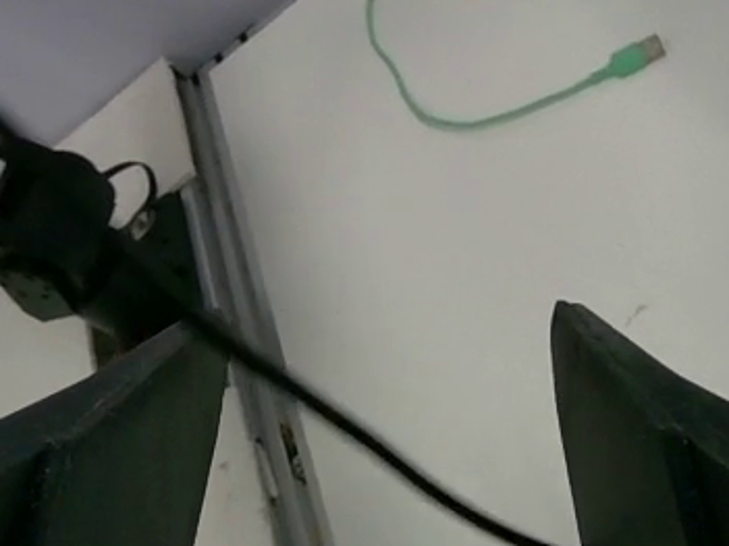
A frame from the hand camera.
Of the metal rail at x=248, y=399 and the point at x=30, y=46, which one is farther from the camera?
Answer:
As for the point at x=30, y=46 and the metal rail at x=248, y=399, the farther away is the point at x=30, y=46.
What depth does the camera see the point at x=609, y=347 at, in inches? No need to be exact.
Answer:
In camera coordinates, the point at x=609, y=347 has a depth of 5 in.
The point at x=495, y=528: more than 7 in from the lens or not?
Answer:
yep
Looking at this photo, what's the depth of the point at x=320, y=171, in inches? No need to be exact.
Answer:
The estimated depth of the point at x=320, y=171 from the camera is 22 in.
In the actual world, the point at x=30, y=46 is how far from the metal rail at x=248, y=399, in inches? No need to be exact.
Answer:
The 3D distance between the point at x=30, y=46 and the metal rail at x=248, y=399 comes to 17 in.
Compute the norm of the vector from the point at x=231, y=470 to the point at x=615, y=302. Give it in inches. No need to be exact.
Answer:
The segment joining the point at x=231, y=470 and the point at x=615, y=302 has a length of 9 in.
Tell me the distance from the viewpoint to the point at x=239, y=507. Give it in inches. No need to be exact.
Answer:
The depth of the point at x=239, y=507 is 18 in.
